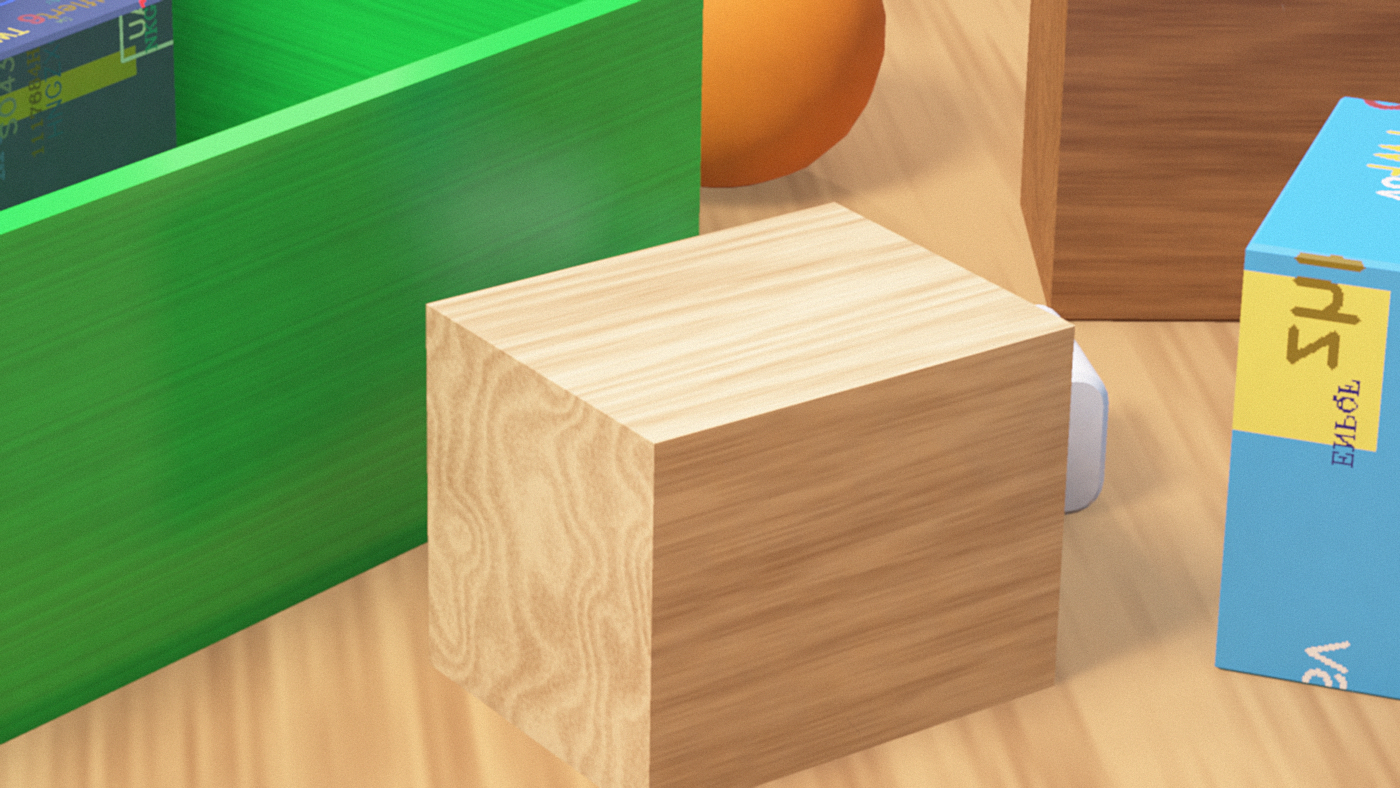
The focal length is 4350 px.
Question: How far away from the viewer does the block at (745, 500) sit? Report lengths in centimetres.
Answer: 57.7 centimetres or so.

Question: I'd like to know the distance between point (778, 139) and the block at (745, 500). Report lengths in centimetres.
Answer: About 21.1 centimetres, straight-line.

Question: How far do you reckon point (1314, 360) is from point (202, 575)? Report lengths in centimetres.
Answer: It comes to 16.1 centimetres.

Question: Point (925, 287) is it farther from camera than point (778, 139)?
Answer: No.

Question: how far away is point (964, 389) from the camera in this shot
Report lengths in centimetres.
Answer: Depth: 59.4 centimetres.

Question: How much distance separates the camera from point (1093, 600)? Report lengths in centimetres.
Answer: 65.0 centimetres.

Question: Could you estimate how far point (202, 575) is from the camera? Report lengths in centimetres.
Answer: The camera is 62.6 centimetres from point (202, 575).

